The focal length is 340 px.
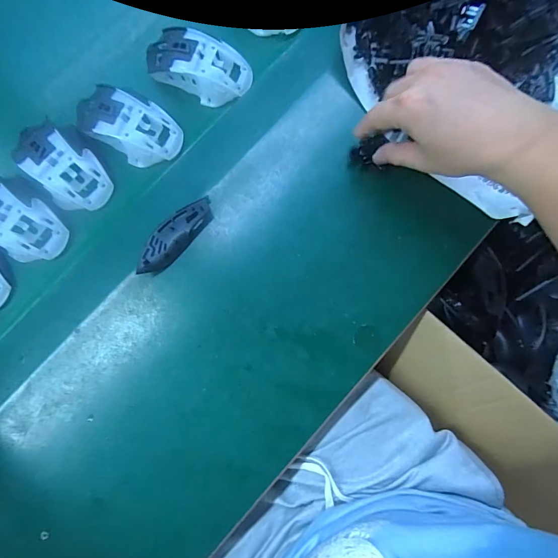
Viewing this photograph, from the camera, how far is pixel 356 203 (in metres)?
0.37

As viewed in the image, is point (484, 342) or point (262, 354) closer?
point (262, 354)

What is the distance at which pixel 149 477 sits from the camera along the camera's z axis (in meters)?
0.34

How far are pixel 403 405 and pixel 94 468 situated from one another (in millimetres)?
345

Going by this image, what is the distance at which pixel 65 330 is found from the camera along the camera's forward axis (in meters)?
0.35

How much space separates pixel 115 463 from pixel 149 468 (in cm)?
3.4

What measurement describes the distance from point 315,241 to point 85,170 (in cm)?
25.1

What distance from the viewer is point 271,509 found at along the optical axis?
1.353 feet

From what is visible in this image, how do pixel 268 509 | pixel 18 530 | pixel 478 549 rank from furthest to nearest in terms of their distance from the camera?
pixel 268 509, pixel 18 530, pixel 478 549

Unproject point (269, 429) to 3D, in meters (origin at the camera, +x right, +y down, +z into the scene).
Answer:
(-0.010, 0.150, 0.339)

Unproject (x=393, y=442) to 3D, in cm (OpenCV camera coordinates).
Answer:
(13.1, 18.8, 39.1)

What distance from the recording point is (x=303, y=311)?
1.169 feet

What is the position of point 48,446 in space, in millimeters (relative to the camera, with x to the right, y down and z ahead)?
(-228, 166, 338)

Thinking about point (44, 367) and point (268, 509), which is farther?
point (268, 509)

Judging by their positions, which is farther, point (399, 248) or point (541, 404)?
point (541, 404)

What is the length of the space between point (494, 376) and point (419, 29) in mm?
375

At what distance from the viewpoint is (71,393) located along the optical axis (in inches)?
13.44

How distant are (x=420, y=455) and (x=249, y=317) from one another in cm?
25.3

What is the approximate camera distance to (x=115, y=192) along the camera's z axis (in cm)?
37.3

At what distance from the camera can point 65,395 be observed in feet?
1.11

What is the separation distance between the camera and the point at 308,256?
0.36 metres

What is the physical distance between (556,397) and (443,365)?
0.15 m

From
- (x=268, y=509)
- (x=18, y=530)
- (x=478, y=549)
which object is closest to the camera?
(x=478, y=549)
